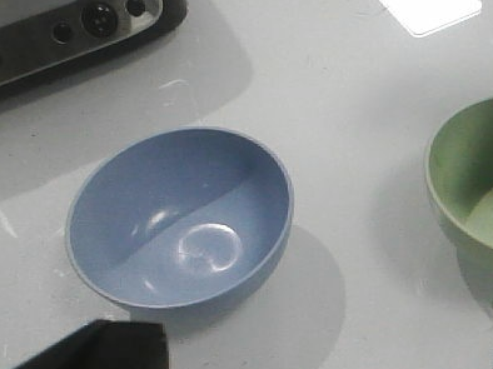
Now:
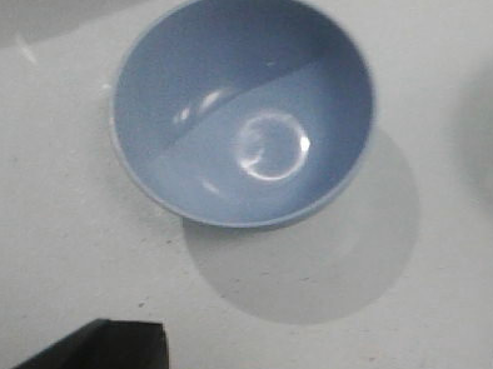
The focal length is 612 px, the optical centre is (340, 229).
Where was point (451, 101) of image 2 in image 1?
[365, 202]
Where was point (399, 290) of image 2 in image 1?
[331, 362]
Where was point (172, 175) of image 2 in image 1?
[121, 284]
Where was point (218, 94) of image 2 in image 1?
[163, 214]
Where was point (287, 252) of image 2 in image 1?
[227, 341]
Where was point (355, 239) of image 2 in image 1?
[289, 323]
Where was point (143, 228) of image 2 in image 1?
hidden
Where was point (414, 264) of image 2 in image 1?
[343, 338]
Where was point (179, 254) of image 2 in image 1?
hidden
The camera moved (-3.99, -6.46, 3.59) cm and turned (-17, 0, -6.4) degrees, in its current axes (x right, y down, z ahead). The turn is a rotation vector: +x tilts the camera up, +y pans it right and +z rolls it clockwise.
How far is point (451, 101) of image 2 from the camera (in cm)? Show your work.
Same point in image 1: (365, 202)
Lens distortion: small
Without the rotation = (365, 202) rotated by (17, 0, 6.4) degrees = (380, 16)
Disparity in y = 16 - 101 = -85 px
Pixels from centre = 16 - 229 = -213 px
Depth = (focal length * move down - pixels from centre * move ahead) / disparity = (612 * (-6.46) - (-213) * 3.59) / (-85) = (-3953.52 - (-764.67)) / (-85) = -3188.85 / (-85) = 37.5 cm
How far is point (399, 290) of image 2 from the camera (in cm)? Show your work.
Same point in image 1: (331, 362)
Lens distortion: small
Without the rotation = (331, 362) rotated by (17, 0, 6.4) degrees = (327, 177)
Disparity in y = 177 - 290 = -113 px
Pixels from centre = 177 - 229 = -52 px
Depth = (focal length * move down - pixels from centre * move ahead) / disparity = (612 * (-6.46) - (-52) * 3.59) / (-113) = (-3953.52 - (-186.68)) / (-113) = -3766.84 / (-113) = 33.3 cm
